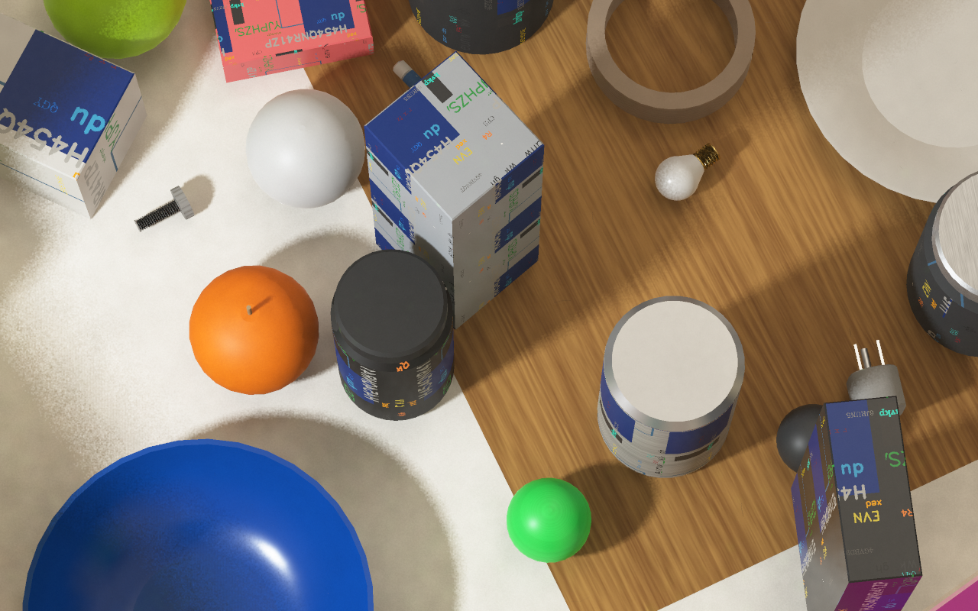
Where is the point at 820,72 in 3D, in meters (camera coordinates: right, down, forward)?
(0.189, -0.132, 1.840)

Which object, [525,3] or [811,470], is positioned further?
[525,3]

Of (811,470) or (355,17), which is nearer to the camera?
(811,470)

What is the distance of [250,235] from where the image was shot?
5.990 feet

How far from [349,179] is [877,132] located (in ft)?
0.992

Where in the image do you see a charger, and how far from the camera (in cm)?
(875, 379), 176.4 cm

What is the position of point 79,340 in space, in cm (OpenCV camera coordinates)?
(-22.9, 1.9, 180.8)

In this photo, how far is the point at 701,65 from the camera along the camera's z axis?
1.856m

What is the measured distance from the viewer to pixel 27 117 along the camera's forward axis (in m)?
1.773

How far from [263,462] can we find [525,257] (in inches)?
7.37

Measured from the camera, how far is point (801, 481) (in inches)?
68.24

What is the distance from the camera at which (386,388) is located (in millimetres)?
1724

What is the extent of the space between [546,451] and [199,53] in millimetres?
309

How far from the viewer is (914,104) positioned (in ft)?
6.053

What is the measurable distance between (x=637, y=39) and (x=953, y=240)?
0.245 m

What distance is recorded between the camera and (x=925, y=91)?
1847 mm

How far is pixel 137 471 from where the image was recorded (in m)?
1.745
